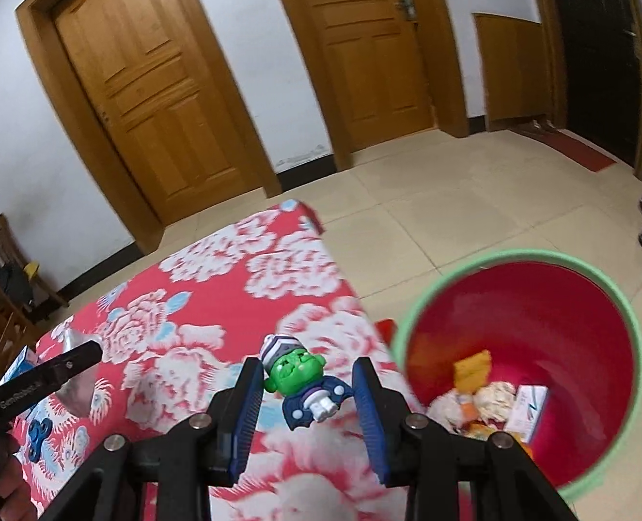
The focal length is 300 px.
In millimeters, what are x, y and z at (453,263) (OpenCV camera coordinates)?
(470, 1, 986)

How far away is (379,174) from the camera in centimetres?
161.0

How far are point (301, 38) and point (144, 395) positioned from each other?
1.630 metres

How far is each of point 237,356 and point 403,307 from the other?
0.757 metres

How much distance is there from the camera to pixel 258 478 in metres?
0.151

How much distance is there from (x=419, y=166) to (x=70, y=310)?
2.537 meters

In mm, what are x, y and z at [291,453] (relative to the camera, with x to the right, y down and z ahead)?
(-18, 123, 161)

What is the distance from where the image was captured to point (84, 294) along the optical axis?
168.1 centimetres

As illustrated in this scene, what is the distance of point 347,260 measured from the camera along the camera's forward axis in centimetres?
114.5

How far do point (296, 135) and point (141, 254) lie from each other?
123.5 cm

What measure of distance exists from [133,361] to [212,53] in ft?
4.947

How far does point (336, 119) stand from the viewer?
1556 millimetres

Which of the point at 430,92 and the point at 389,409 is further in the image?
the point at 430,92

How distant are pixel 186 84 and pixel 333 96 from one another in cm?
85.4

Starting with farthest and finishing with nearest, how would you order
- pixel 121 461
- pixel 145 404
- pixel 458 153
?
pixel 458 153
pixel 145 404
pixel 121 461

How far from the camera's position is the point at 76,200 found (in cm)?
135.5

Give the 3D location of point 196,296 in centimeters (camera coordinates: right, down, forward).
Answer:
(-14.1, 3.9, 31.6)

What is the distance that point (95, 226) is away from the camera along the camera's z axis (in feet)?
4.923

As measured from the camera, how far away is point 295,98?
142.7 cm

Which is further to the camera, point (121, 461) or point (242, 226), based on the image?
point (242, 226)

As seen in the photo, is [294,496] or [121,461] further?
[294,496]

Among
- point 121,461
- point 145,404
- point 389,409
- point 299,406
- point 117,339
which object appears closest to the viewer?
point 121,461

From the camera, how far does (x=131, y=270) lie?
5.424 ft
